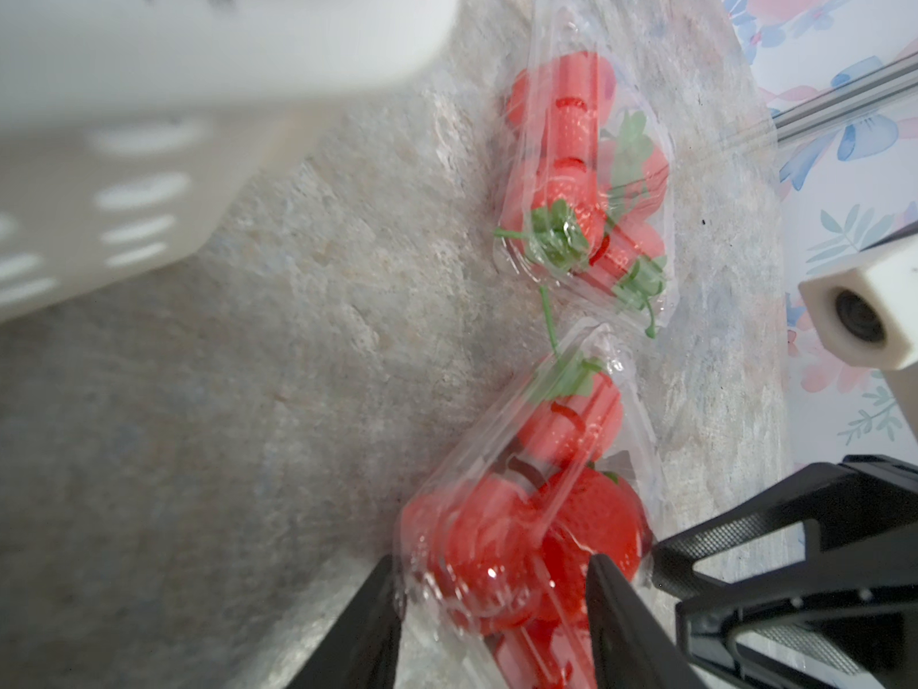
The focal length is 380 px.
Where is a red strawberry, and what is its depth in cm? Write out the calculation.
Location: (484, 561)
Edge pixels: (418, 575), (532, 542)
Size in the image = sqrt((532 - 418)**2 + (575 - 542)**2) = 119 px
True size ~ 3.2 cm
Distance = focal length * true size / size in the image = 380 * 3.2 / 119 = 10.2 cm
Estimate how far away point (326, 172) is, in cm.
11.1
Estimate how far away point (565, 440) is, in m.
0.124
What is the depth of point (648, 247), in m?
0.168
